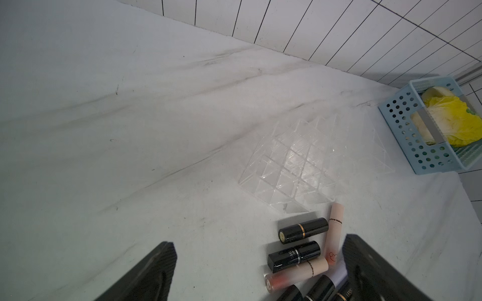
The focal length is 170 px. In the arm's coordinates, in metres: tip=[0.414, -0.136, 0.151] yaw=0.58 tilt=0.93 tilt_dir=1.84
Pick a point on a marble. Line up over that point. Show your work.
Marble: at (138, 98)
Going straight down, the gripper lands at: (207, 236)
Gap right in the picture ≈ -0.111 m
Gap up in the picture ≈ 0.164 m
Picture right, in the arm's axes = (cos(yaw), sin(yaw)) = (cos(0.58), sin(0.58)) = (0.836, 0.548)
Picture up, in the arm's axes = (-sin(yaw), cos(yaw)) = (-0.548, 0.836)
Move = gap right · picture right + gap up · picture up = -0.111 · (0.836, 0.548) + 0.164 · (-0.548, 0.836) = (-0.183, 0.076) m
Goal = tip + move = (0.414, -0.136) + (-0.183, 0.076) = (0.231, -0.060) m
Length of the move = √((-0.183)² + 0.076²) = 0.198 m
Lined up before the move (within 0.02 m)? 0.198 ≥ 0.02, so no
